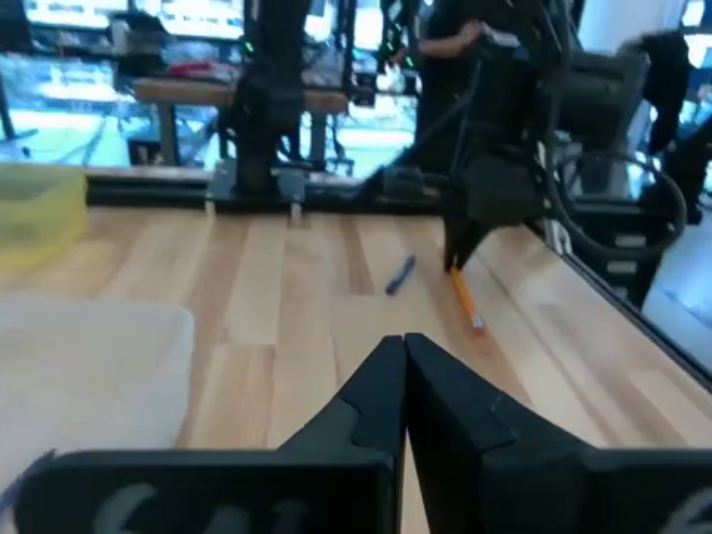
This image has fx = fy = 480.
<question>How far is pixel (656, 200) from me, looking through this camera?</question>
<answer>70.3 centimetres.</answer>
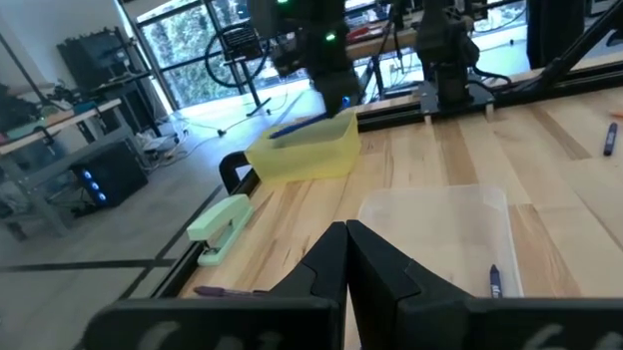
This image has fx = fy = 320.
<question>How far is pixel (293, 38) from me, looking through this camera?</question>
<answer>42.3 centimetres.</answer>
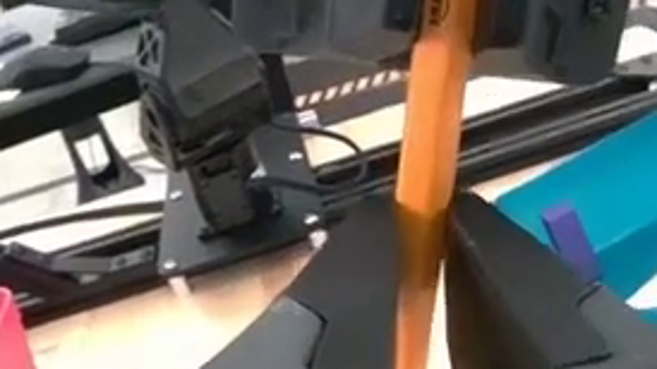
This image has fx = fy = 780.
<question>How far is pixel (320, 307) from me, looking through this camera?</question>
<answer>7.3 centimetres.</answer>
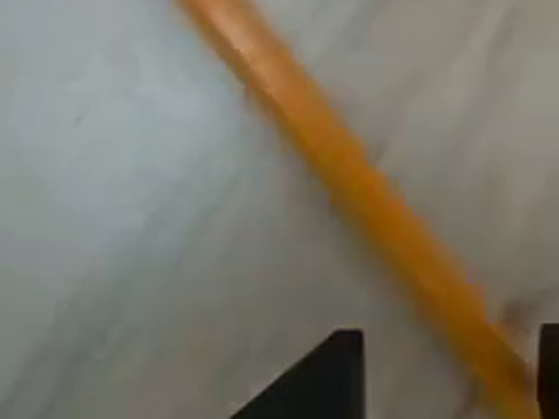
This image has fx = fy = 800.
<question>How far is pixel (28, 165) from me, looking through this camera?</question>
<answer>11.7 centimetres.</answer>
